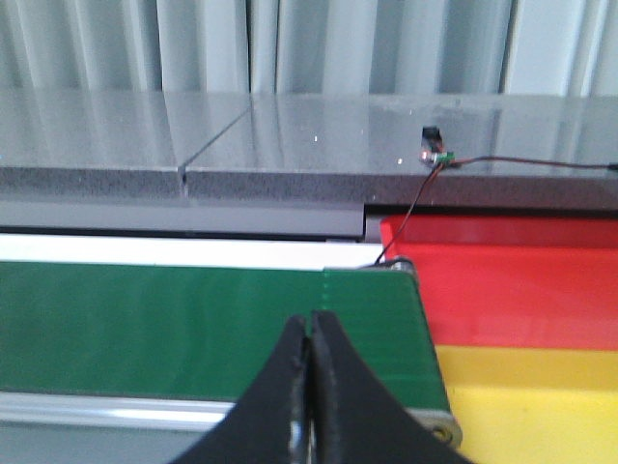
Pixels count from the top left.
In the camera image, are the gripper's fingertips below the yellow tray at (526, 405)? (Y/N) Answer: N.
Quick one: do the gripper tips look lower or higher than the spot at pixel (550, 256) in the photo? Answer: The gripper tips are lower in the photo.
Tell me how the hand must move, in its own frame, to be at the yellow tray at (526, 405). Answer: It's 0.157 m to the right, 0.179 m down and 0.185 m forward.
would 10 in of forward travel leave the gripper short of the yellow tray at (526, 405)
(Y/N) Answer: N
